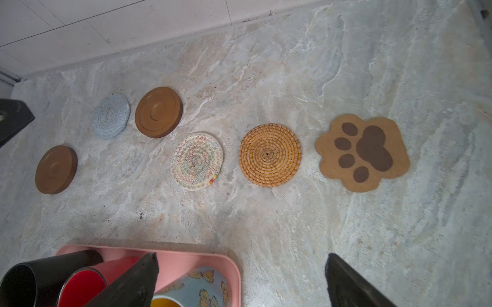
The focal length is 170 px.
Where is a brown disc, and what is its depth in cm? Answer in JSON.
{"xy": [57, 169], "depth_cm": 40.5}
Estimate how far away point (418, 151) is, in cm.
25.5
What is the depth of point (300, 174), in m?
0.285
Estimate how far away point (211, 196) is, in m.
0.312
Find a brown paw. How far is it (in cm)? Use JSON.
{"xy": [363, 152], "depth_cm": 26.5}
